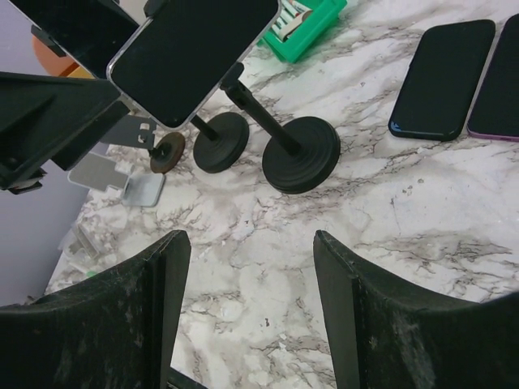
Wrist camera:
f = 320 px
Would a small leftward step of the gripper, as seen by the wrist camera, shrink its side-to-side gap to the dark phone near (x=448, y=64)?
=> No.
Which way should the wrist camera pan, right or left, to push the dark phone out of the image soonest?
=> Left.
